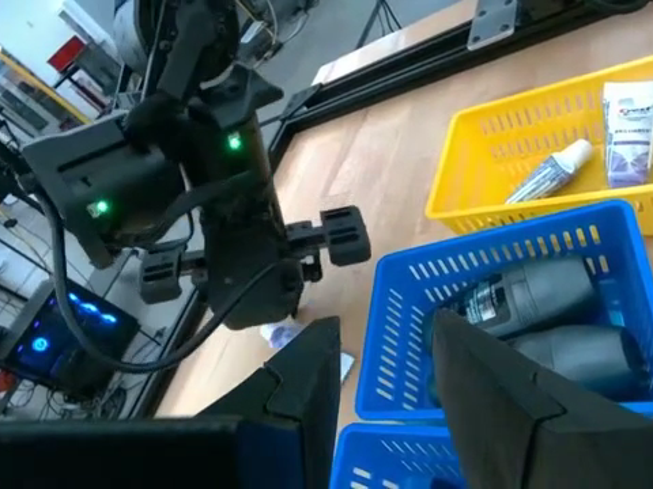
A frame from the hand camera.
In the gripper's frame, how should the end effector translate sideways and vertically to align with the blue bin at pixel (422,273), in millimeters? right 43 millimeters; down 62 millimeters
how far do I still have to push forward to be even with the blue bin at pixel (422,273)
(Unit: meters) 0.178 meters
